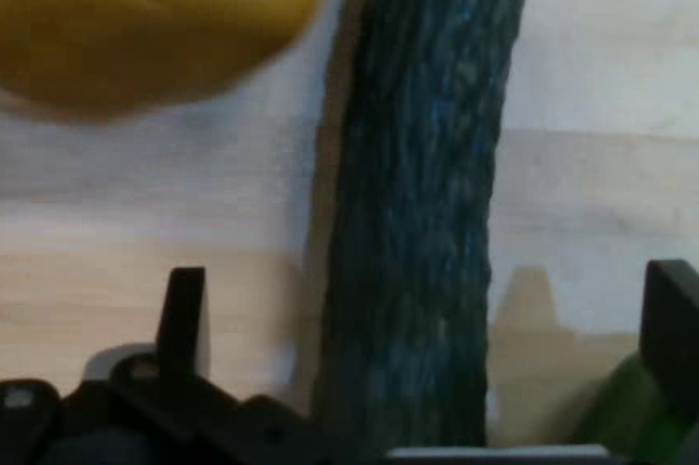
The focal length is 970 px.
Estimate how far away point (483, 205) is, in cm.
21.1
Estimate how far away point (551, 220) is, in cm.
24.0
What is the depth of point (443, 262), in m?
0.203
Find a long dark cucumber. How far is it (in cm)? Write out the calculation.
Position in the image: (401, 380)
Endpoints: (353, 84), (502, 99)
Apparent size = √((502 - 353)² + (99 - 84)²) = 150 px
Real size ≈ 3.3 cm
Distance = focal length × real size / apparent size = 970 × 3.3 / 150 = 21.3 cm
